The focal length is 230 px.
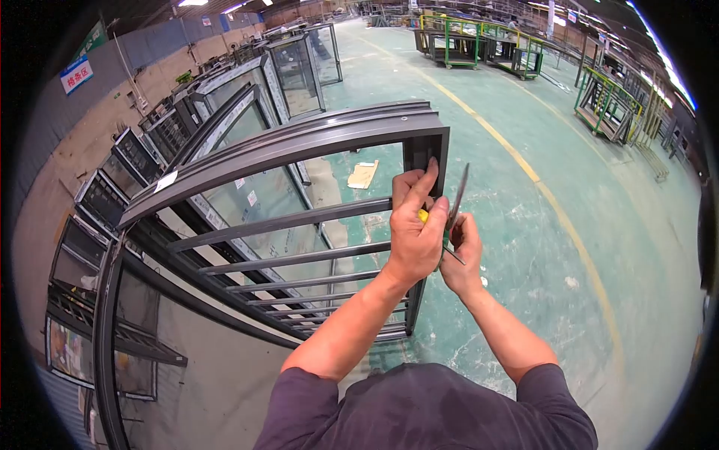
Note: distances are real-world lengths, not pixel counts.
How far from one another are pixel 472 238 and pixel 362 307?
0.657 feet

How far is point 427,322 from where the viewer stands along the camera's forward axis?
1390 mm

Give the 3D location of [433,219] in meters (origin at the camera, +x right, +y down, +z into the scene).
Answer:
(0.087, -0.020, 0.281)

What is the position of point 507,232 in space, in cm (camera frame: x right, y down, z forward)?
(116.1, -2.7, 160.2)

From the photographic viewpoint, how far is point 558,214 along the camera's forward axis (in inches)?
62.52

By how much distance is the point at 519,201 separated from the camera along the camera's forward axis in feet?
5.792

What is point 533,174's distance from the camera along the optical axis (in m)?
1.842

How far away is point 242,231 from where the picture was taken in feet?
1.278

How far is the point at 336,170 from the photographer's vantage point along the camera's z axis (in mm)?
2243

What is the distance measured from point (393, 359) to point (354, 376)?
263 mm

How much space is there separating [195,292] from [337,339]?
1.695ft

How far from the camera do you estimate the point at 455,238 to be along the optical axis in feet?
1.293

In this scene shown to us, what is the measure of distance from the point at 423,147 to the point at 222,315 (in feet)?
2.521

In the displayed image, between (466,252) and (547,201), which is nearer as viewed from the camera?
(466,252)

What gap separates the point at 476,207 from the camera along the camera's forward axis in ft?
5.898

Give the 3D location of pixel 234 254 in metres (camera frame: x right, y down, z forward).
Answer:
(-0.386, 0.057, 0.608)

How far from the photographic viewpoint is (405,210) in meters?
0.278

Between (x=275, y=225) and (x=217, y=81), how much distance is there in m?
1.361

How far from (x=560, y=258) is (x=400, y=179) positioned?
1.944 meters
